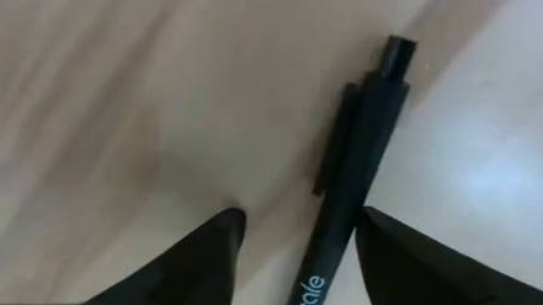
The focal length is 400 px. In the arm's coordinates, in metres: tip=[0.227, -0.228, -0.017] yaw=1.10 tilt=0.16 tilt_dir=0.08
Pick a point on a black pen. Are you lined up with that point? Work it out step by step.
Black pen: at (349, 194)
Going straight down, the gripper lands at: (292, 226)
Gap right in the image ≈ 0.012 m
Gap up in the image ≈ 0.017 m
Image right, in the arm's axes = (cos(yaw), sin(yaw)) = (cos(1.10), sin(1.10)) = (0.454, 0.891)
Image up, in the arm's axes = (-sin(yaw), cos(yaw)) = (-0.891, 0.454)
Move = gap right · image right + gap up · image up = 0.012 · (0.454, 0.891) + 0.017 · (-0.891, 0.454) = (-0.010, 0.018) m
Target = tip + move = (0.227, -0.228) + (-0.010, 0.018) = (0.217, -0.210) m
Distance to move = √((-0.010)² + 0.018²) = 0.021 m
Lined up (within 0.02 m)? 0.021 ≥ 0.02, so no
